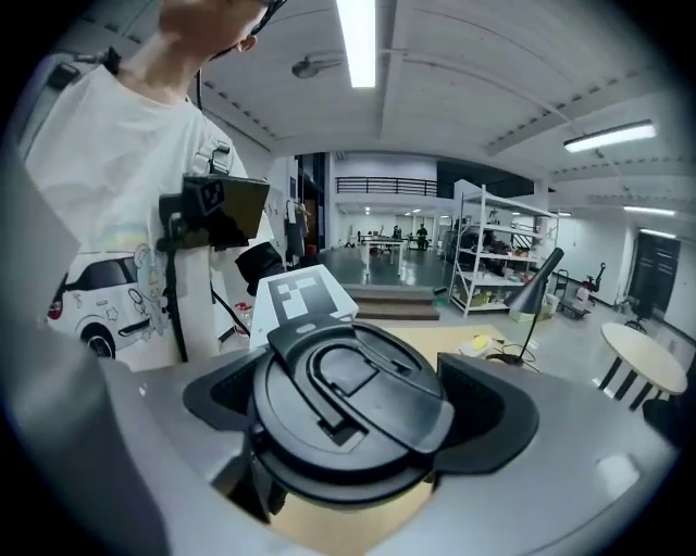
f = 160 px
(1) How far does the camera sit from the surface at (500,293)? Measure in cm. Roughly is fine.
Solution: 224
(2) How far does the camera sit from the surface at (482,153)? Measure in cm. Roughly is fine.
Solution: 188
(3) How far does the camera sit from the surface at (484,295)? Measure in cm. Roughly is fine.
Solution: 211
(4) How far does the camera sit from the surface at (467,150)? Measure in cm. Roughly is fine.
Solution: 191
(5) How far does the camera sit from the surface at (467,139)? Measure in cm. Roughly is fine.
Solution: 178
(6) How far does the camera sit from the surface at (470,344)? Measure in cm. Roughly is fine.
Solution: 59
